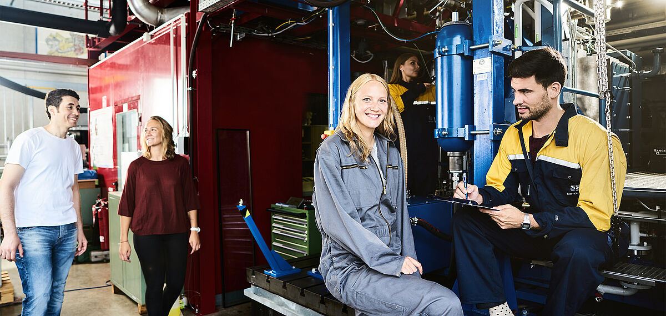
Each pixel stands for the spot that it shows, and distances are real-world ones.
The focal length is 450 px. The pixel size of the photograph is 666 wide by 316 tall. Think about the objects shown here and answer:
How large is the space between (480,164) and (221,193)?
8.82ft

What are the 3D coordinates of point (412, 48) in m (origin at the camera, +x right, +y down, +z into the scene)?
(0.92, -1.28, 5.21)

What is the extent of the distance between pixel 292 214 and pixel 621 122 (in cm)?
310

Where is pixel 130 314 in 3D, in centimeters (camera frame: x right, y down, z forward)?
(-184, 142, 406)

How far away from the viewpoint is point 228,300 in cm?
430

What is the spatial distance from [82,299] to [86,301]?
9 cm

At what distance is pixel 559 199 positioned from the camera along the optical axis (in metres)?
2.08

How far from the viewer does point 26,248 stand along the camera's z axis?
8.74ft

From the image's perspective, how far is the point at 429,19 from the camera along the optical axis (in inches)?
186

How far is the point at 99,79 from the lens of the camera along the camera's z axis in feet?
20.1

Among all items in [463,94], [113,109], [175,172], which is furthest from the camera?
[113,109]

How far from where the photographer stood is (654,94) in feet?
14.9

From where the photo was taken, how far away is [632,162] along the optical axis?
402 centimetres

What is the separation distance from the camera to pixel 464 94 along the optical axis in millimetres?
2410

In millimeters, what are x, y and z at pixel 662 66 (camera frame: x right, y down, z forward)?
(3805, -1058, 5164)

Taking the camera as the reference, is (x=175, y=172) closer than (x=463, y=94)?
No

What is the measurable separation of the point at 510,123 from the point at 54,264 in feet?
9.41

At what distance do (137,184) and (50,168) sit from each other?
59 centimetres

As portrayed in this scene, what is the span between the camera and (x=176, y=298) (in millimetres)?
3301

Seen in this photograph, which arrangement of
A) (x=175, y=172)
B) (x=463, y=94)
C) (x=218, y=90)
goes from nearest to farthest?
1. (x=463, y=94)
2. (x=175, y=172)
3. (x=218, y=90)

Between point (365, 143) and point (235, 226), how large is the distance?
2.69m

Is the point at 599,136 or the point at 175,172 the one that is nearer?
the point at 599,136

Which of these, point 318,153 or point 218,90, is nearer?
point 318,153
